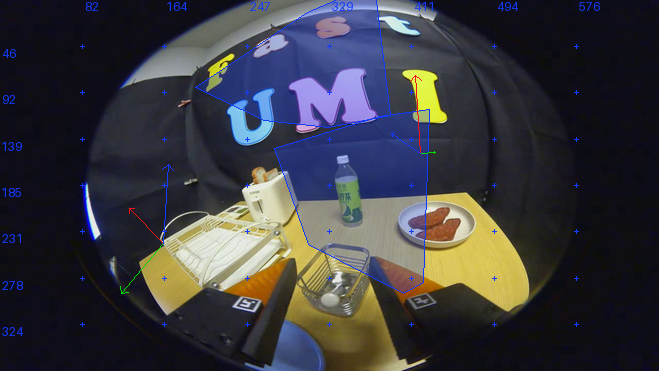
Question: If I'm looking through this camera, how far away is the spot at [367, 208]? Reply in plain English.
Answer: Somewhere near 20.7 inches.

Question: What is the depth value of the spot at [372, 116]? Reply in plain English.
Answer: Looks like 22.7 inches.

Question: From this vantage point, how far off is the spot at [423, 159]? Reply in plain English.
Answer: 23.4 inches, roughly.

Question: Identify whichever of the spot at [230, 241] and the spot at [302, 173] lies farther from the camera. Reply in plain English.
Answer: The more distant is the spot at [302, 173].

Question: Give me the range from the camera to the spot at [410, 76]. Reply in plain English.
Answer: 18.5 inches from the camera.

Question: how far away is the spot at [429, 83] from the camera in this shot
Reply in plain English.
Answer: It's about 18.1 inches away.

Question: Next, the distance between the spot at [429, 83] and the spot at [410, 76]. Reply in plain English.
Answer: About 3.6 inches.

